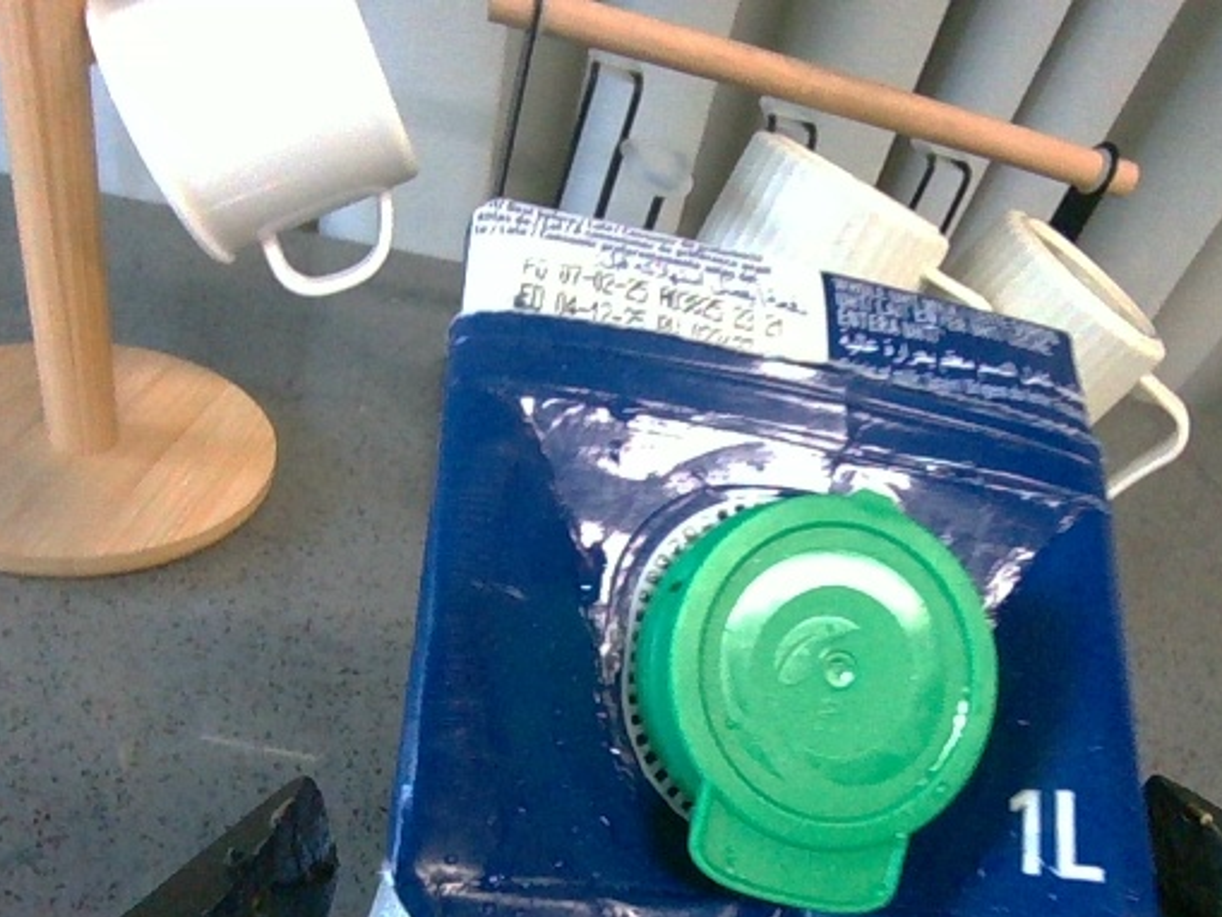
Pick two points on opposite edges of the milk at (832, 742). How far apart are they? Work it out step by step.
Real size ~ 6.3 cm
Opposite edges: (412, 674), (1139, 793)
Apparent size = sqrt((1139 - 412)**2 + (793 - 674)**2) = 737 px
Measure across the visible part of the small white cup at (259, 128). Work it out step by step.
Real size ~ 6.8 cm
Opposite edges: (148, 172), (386, 80)
Apparent size = sqrt((386 - 148)**2 + (172 - 80)**2) = 255 px
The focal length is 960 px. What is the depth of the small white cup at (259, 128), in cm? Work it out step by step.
Depth = focal length * real size / apparent size = 960 * 6.8 / 255 = 25.6 cm
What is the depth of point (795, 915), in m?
0.078
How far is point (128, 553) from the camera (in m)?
0.301
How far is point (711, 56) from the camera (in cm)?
32.5
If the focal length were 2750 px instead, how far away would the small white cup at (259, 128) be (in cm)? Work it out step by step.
Depth = focal length * real size / apparent size = 2750 * 6.8 / 255 = 73.3 cm
